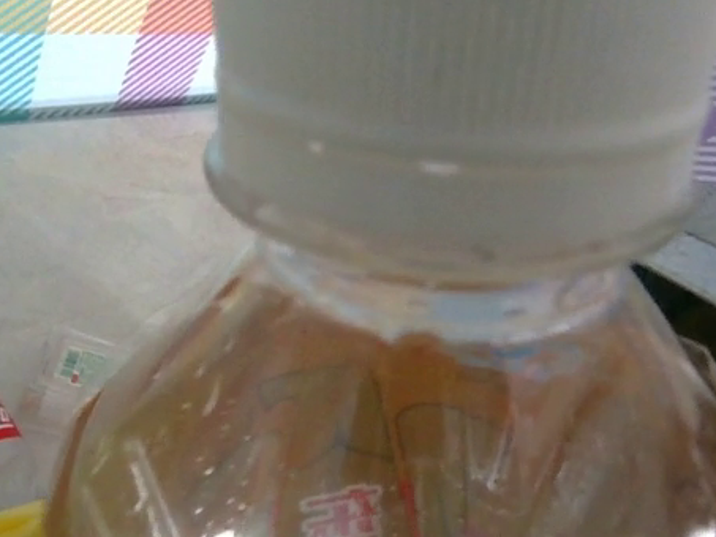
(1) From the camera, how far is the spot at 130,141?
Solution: around 61.7 cm
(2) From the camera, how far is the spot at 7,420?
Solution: around 36.6 cm
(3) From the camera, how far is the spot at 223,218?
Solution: around 62.2 cm
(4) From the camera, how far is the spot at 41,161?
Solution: around 54.7 cm
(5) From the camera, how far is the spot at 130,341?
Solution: around 49.3 cm
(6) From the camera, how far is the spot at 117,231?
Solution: around 54.8 cm
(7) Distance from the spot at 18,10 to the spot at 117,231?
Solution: around 18.5 cm
